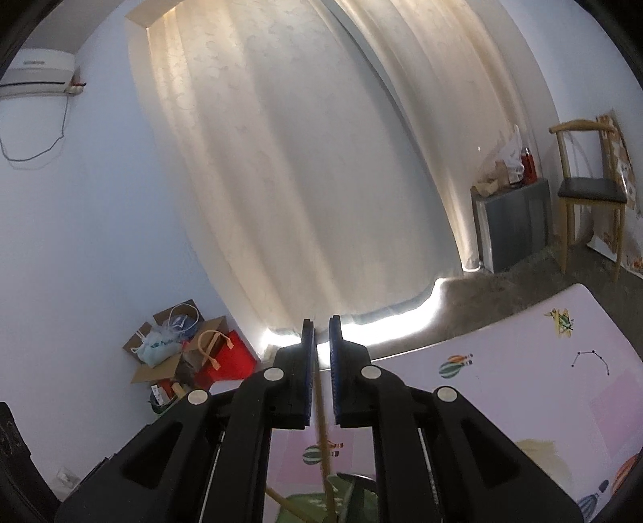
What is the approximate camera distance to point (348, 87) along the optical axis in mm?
1001

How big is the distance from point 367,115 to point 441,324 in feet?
3.485

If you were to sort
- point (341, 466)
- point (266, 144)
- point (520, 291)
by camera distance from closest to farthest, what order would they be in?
point (341, 466), point (520, 291), point (266, 144)

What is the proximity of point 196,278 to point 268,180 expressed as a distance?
2.261ft

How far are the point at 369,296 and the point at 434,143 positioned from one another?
2.943 ft

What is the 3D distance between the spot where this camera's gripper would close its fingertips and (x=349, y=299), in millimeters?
1215

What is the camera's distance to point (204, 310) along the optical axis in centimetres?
133.4

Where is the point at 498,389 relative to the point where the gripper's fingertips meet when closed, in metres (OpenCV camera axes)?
(0.210, 0.112, 0.081)

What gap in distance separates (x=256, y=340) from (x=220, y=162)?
3.432ft

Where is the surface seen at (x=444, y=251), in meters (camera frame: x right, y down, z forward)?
(0.680, -0.074, 1.243)

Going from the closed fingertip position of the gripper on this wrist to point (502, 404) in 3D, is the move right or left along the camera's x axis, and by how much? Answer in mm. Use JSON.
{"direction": "right", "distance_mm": 205}

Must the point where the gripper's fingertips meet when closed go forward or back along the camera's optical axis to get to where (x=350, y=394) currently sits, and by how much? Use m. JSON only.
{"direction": "back", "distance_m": 0.053}

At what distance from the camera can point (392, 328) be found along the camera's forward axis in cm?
115.8

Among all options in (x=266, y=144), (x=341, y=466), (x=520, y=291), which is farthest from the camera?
(x=266, y=144)

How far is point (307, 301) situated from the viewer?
1.351 metres

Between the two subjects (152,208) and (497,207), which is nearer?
(497,207)

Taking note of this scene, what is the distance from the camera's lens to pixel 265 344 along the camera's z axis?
1415 millimetres

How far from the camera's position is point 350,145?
1097 millimetres

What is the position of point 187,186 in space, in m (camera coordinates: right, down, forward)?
(-0.808, -0.472, 1.273)

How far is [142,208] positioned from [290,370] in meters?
1.586

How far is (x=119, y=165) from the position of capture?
107.7 centimetres

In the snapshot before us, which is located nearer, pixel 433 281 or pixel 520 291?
pixel 520 291

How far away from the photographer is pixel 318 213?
1205 millimetres

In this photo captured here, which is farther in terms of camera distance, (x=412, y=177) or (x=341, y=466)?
(x=412, y=177)

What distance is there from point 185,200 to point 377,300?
1.249 m

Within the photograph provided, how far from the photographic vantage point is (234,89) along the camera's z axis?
1.053m

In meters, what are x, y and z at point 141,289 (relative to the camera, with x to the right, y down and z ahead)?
(-1.198, 0.159, 1.317)
